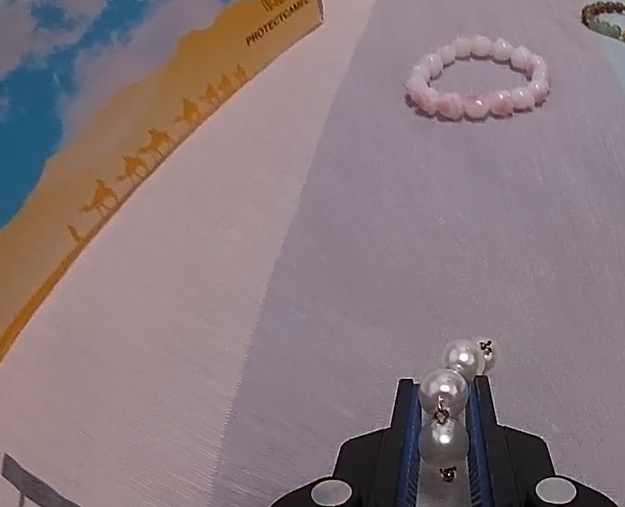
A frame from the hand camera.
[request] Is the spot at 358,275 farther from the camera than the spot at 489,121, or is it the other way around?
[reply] The spot at 489,121.
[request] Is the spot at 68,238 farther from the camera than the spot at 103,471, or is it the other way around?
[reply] The spot at 68,238.
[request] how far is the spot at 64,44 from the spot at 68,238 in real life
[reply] About 85 mm.
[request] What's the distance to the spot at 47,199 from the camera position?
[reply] About 201 mm.
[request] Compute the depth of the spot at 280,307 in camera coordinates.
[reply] About 185 mm.
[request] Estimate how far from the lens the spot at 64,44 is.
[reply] About 178 mm.
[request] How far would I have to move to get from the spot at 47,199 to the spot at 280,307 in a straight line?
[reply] About 115 mm.
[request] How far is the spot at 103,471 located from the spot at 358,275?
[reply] About 120 mm.
